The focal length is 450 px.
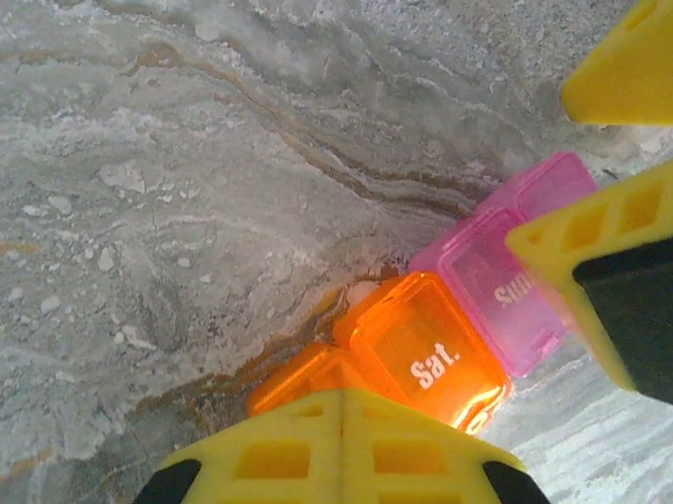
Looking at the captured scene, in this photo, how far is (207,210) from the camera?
11.8cm

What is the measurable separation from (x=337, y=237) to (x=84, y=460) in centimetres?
8.3

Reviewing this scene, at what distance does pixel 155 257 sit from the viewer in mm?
114

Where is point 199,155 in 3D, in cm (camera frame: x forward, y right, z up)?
(11.9, -3.6, 2.5)

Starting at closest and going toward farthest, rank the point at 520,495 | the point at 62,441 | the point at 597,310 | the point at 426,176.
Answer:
the point at 520,495, the point at 597,310, the point at 62,441, the point at 426,176

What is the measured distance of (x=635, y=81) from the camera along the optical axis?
133 millimetres

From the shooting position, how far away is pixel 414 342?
0.11 m

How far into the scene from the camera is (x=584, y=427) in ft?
0.48

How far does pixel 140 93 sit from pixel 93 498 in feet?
0.33

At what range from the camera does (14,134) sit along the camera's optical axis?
106mm

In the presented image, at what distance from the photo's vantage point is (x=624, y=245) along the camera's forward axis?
7.5 centimetres

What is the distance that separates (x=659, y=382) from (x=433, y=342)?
0.147 ft

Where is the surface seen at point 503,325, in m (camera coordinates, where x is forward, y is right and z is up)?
(0.114, 0.042, -0.018)

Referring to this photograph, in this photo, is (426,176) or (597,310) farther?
(426,176)

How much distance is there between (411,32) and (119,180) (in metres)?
0.10

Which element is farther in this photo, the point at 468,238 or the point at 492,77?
the point at 492,77

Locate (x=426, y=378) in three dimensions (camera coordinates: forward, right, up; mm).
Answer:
(107, 21, -30)

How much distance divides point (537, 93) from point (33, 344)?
0.17 m

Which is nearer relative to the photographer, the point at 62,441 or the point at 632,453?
the point at 62,441

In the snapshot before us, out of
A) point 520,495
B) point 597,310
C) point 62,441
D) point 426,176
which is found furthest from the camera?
point 426,176

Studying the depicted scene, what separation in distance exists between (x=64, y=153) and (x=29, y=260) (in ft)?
0.09

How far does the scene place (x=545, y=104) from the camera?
15.5 centimetres

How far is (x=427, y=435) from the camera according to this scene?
0.07 m
